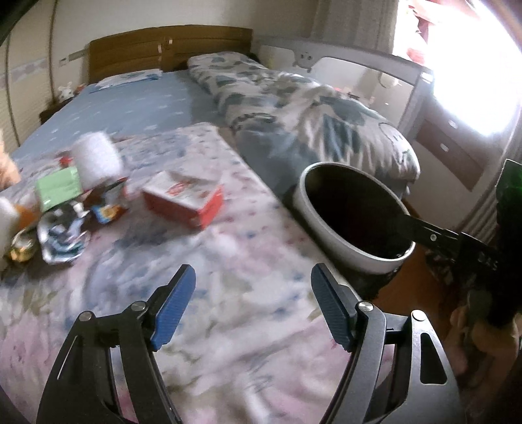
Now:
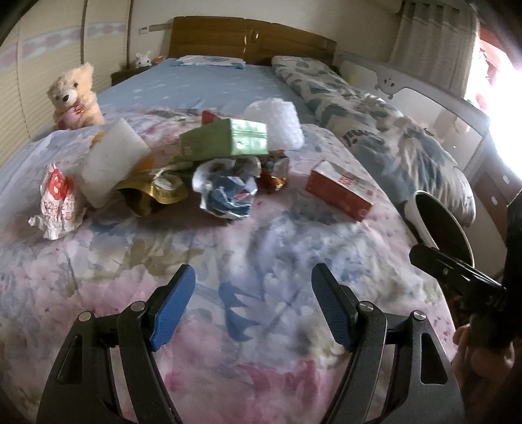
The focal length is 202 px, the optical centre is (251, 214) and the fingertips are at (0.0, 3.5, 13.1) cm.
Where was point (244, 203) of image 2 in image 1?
[73, 245]
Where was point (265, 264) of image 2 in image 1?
[94, 298]
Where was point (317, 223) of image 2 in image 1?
[146, 246]
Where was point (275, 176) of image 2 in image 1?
[110, 206]
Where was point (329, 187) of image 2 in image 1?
[157, 202]
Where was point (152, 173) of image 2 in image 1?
[14, 239]
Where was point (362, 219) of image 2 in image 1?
[205, 227]
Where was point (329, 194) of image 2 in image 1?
[162, 209]
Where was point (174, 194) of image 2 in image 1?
[32, 250]
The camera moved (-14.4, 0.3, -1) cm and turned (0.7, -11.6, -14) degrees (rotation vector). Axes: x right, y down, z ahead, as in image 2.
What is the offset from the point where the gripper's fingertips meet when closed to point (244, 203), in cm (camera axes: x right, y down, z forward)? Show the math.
Match in image 1: (73, 245)
Lens distortion: too large to triangulate
Depth ≈ 18.6 cm
Right of the camera = (x − centre x) × depth ÷ focal length = (244 − 251) × 18.6 ÷ 202 = -0.6 cm
Down from the camera = (y − centre y) × depth ÷ focal length = (203 − 214) × 18.6 ÷ 202 = -1.0 cm
From the fingertips = (right, down, depth) − fingertips = (-0.6, -1.0, 18.6) − (0.0, 3.5, 13.1) = (-0.6, -4.5, 5.5) cm
Between the fingers? no
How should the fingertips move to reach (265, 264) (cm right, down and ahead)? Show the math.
Match in image 1: (94, 298)
Lens distortion: too large to triangulate
Depth ≈ 16.9 cm
Right of the camera = (x − centre x) × depth ÷ focal length = (265 − 251) × 16.9 ÷ 202 = 1.2 cm
Down from the camera = (y − centre y) × depth ÷ focal length = (264 − 214) × 16.9 ÷ 202 = 4.2 cm
From the fingertips = (right, down, depth) − fingertips = (1.2, 4.2, 16.9) − (0.0, 3.5, 13.1) = (1.2, 0.7, 3.8) cm
Between the fingers? no
